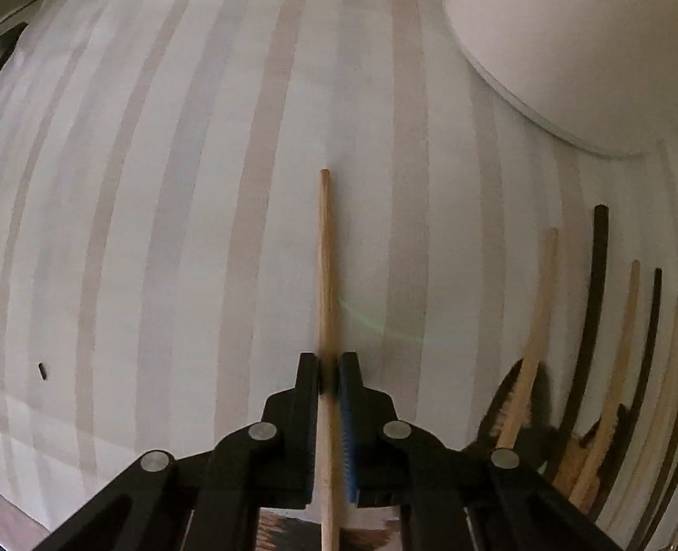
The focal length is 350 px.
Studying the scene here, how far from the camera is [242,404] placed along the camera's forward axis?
4.50 inches

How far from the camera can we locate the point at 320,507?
0.106 meters

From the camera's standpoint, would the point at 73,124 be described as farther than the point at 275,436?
Yes

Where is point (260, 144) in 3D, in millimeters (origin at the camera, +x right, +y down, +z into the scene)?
(-31, -52, 129)

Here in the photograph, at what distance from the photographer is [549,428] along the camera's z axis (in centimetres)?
10.9

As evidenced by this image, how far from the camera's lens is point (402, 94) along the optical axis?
131 mm

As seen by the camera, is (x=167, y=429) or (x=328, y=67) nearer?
(x=167, y=429)

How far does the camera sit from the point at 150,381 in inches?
4.57

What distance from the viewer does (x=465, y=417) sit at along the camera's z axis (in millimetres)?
111

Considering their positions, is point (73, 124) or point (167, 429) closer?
point (167, 429)

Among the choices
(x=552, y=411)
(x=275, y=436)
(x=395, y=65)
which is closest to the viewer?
(x=275, y=436)

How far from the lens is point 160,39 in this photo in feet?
0.467

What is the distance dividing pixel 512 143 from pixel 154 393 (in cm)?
17.7

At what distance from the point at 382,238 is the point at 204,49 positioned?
132mm

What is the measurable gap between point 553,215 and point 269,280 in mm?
115

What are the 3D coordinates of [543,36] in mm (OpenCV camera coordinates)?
(77, -88, 90)

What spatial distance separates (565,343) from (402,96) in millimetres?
120

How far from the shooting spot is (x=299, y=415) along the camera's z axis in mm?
81

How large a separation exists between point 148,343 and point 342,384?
7.8cm

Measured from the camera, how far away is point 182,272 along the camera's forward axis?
0.400 feet

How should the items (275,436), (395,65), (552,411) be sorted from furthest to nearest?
1. (395,65)
2. (552,411)
3. (275,436)

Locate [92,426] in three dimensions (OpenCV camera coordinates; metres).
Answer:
(-0.107, 0.067, 0.113)

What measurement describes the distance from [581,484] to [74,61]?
1.191 ft
